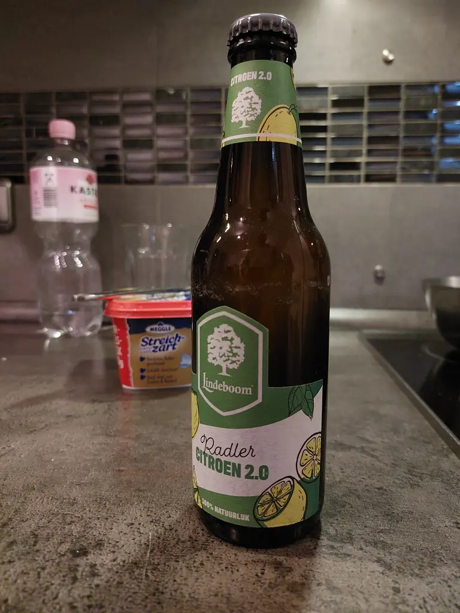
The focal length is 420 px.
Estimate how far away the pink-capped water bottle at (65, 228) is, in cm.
58.6
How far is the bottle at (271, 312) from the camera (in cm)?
18.8
